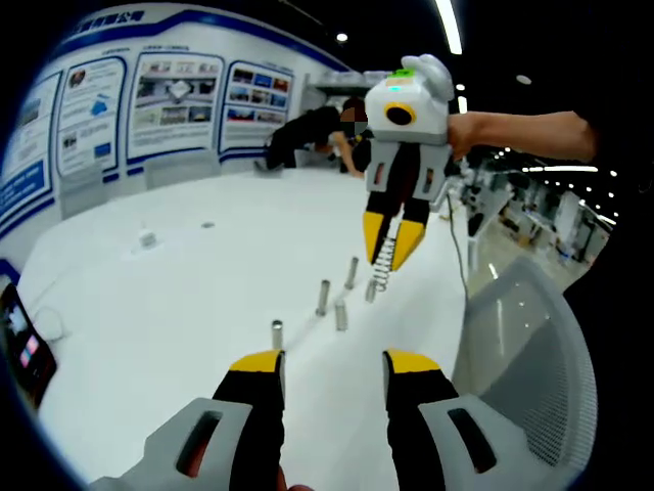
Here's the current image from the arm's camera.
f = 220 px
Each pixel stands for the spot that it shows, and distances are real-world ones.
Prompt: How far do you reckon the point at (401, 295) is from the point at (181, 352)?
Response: Approximately 36.0 centimeters.

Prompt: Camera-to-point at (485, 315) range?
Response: Approximately 32.0 centimeters.

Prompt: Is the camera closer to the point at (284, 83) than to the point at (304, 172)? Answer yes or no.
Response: No.

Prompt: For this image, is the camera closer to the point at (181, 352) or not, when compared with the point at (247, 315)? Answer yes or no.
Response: Yes.

